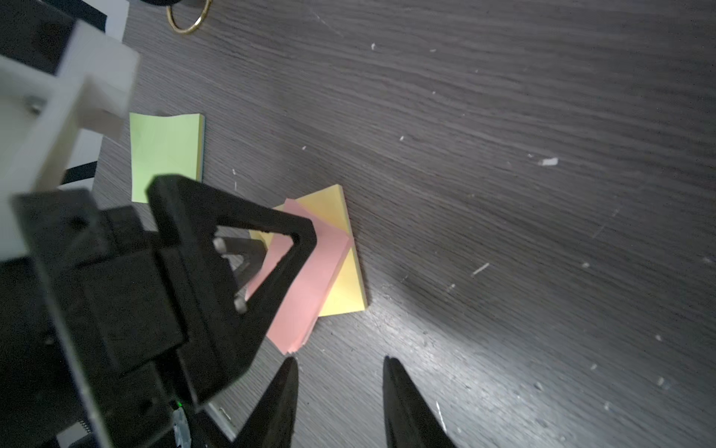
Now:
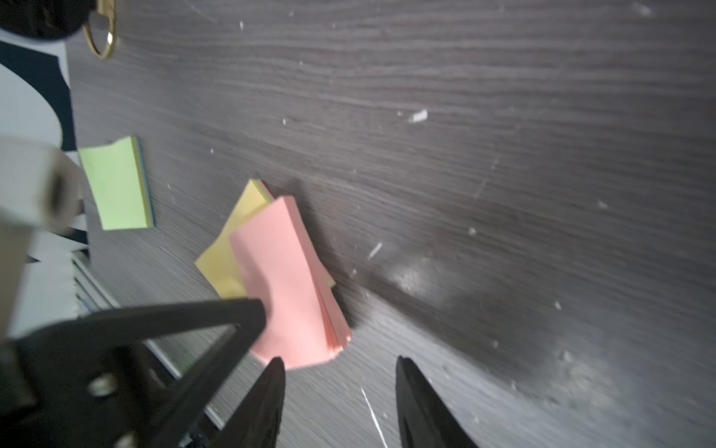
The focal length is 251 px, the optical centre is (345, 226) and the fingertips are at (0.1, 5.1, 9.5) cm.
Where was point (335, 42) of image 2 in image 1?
[475, 84]
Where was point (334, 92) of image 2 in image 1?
[464, 124]
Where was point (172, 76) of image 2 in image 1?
[271, 70]
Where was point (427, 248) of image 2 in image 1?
[537, 274]
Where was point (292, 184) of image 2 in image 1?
[397, 195]
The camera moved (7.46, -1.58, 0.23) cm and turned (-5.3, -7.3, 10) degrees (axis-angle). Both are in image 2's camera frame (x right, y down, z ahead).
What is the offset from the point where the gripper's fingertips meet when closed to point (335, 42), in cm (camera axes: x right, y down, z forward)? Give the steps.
In image 1: (475, 84)
Lens distortion: small
With the camera's turn undone = (475, 84) rotated by (5.3, 7.3, -10) degrees = (495, 12)
Disparity in x = 495 − 335 = 160 px
Pixels from centre = 495 − 345 = 150 px
Depth = (focal length × move right − pixels from centre × move ahead) ÷ disparity = (251 × 7.46 − 150 × 0.23) ÷ 160 = (1872.46 − 34.5) ÷ 160 = 1837.96 ÷ 160 = 11.5 cm
Right of the camera ≈ -0.4 cm
Down from the camera ≈ -7.9 cm
From the fingertips = (right, down, depth) − fingertips = (-0.4, -7.9, 11.5) − (0.1, 5.1, 9.5) = (-0.5, -13.0, 2.0) cm
Would closing now pinch that exact spot? no
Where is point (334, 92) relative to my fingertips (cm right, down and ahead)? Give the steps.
In image 1: (464, 124)
Lens distortion: small
With the camera's turn undone = (464, 124) rotated by (5.3, 7.3, -10) degrees = (488, 63)
Disparity in x = 488 − 334 = 154 px
Pixels from centre = 488 − 345 = 143 px
Depth = (focal length × move right − pixels from centre × move ahead) ÷ disparity = (251 × 7.46 − 143 × 0.23) ÷ 154 = (1872.46 − 32.89) ÷ 154 = 1839.57 ÷ 154 = 11.9 cm
Right of the camera ≈ -0.5 cm
Down from the camera ≈ -5.9 cm
From the fingertips = (right, down, depth) − fingertips = (-0.5, -5.9, 11.9) − (0.1, 5.1, 9.5) = (-0.6, -11.0, 2.4) cm
Would closing now pinch that exact spot? no
